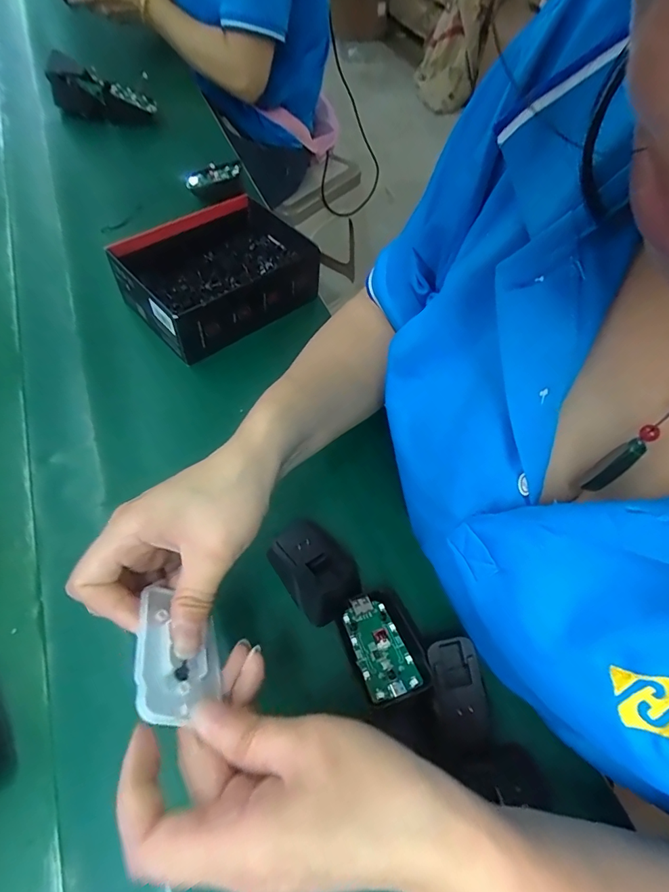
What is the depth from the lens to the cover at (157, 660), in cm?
22.0
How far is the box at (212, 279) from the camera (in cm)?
46.5
